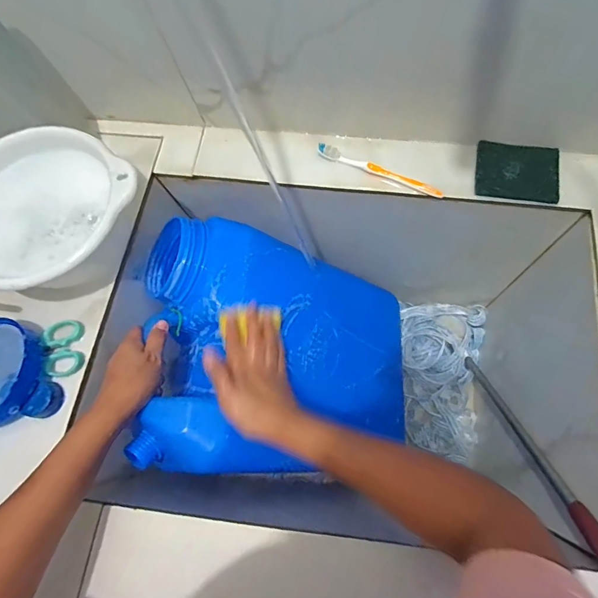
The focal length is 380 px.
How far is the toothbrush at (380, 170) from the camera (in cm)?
50.8
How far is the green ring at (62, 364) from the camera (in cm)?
44.4
